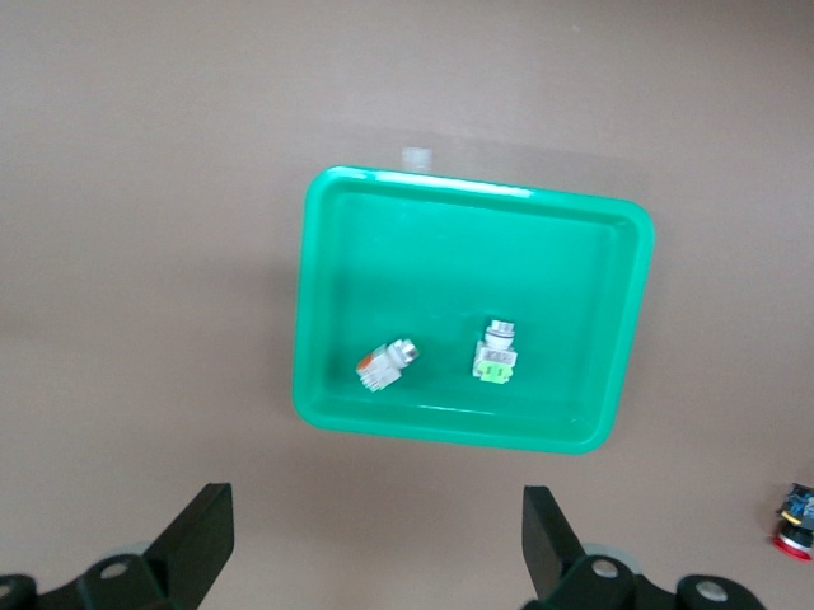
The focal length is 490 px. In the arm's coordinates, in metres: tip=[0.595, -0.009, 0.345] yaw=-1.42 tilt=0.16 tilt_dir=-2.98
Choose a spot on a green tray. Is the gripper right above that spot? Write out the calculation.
Green tray: pixel (420, 257)
Where the gripper would land: (400, 287)
Offset right in the picture ~ 0.021 m
Offset up in the picture ~ 0.030 m
Picture right, in the arm's axes = (cos(yaw), sin(yaw)) = (cos(-1.42), sin(-1.42)) = (0.150, -0.989)
Picture up, in the arm's axes = (-sin(yaw), cos(yaw)) = (0.989, 0.150)
Move = offset right * picture right + offset up * picture up = 0.021 * (0.150, -0.989) + 0.030 * (0.989, 0.150) = (0.033, -0.016) m
Goal = tip + move = (0.595, -0.009) + (0.033, -0.016) = (0.628, -0.025) m
Distance to move = sqrt(0.033**2 + (-0.016)**2) = 0.037 m
Lined up (within 0.02 m)? 0.037 >= 0.02, so no
